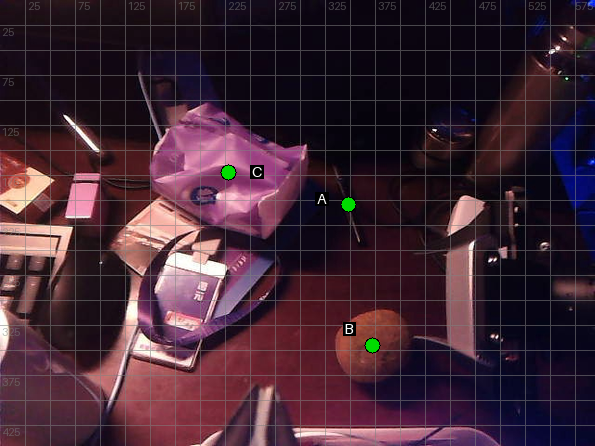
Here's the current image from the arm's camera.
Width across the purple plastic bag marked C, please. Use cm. 10.3
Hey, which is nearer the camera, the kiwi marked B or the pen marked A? kiwi
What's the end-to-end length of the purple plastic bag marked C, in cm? 14.7
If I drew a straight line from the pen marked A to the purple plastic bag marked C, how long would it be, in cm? 15.8
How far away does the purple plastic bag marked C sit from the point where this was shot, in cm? 40.3
